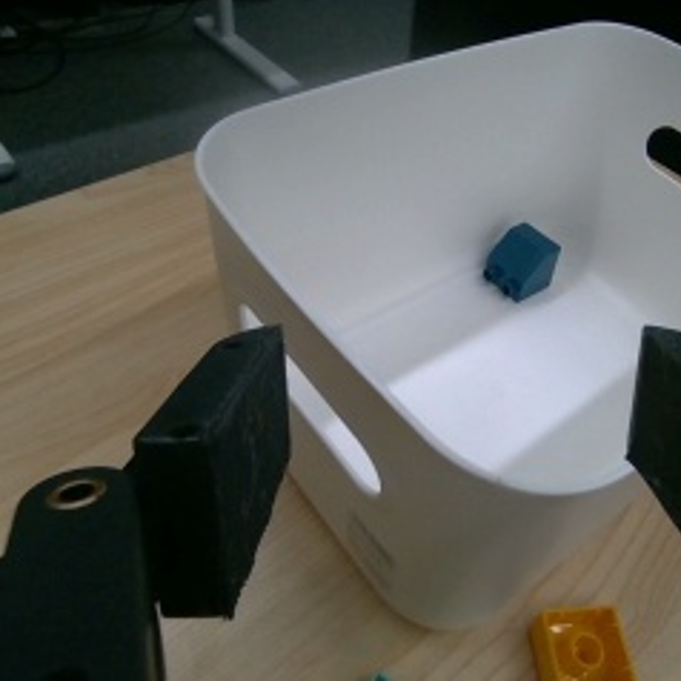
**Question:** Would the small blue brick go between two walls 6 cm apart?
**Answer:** Yes

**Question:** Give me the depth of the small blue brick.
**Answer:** In camera coordinates, the small blue brick has a depth of 37 cm.

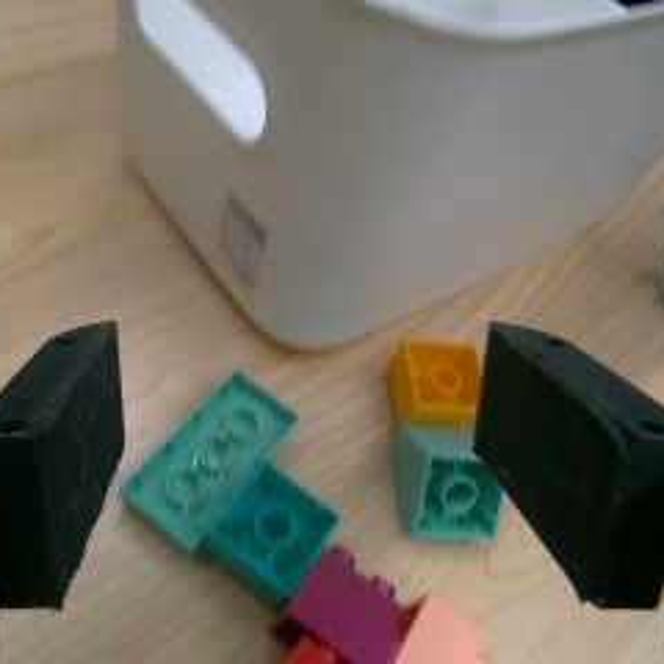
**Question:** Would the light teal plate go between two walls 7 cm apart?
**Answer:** Yes

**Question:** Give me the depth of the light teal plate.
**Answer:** In camera coordinates, the light teal plate has a depth of 21 cm.

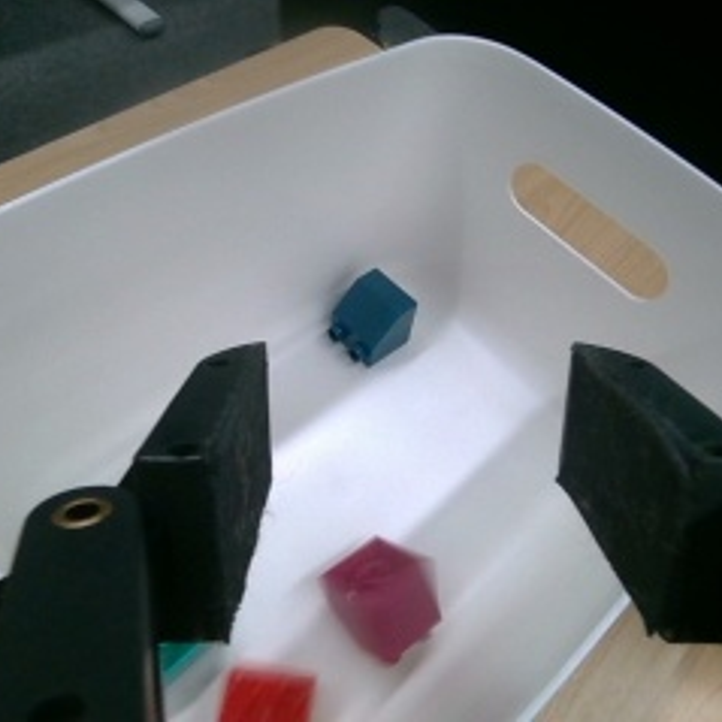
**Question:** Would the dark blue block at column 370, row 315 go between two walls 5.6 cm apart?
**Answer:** Yes

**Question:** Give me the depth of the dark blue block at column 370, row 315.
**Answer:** In camera coordinates, the dark blue block at column 370, row 315 has a depth of 33 cm.

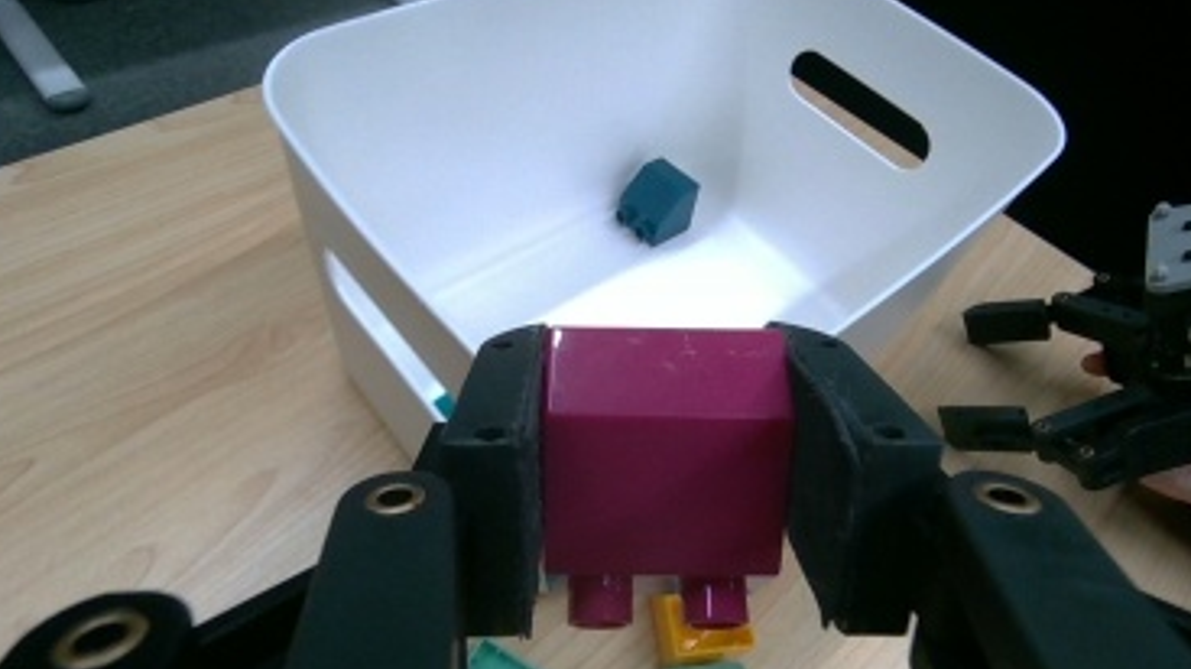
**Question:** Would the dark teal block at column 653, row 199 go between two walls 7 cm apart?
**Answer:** Yes

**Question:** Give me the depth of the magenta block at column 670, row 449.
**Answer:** In camera coordinates, the magenta block at column 670, row 449 has a depth of 9 cm.

